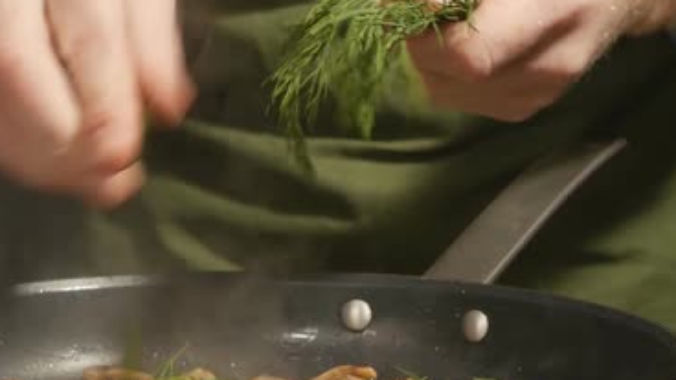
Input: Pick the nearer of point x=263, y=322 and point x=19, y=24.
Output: point x=19, y=24
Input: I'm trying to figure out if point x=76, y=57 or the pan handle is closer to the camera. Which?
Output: point x=76, y=57
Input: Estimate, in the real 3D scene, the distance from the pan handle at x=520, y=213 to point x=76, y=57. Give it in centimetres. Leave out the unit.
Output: 23.8
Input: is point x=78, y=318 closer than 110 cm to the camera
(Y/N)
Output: Y
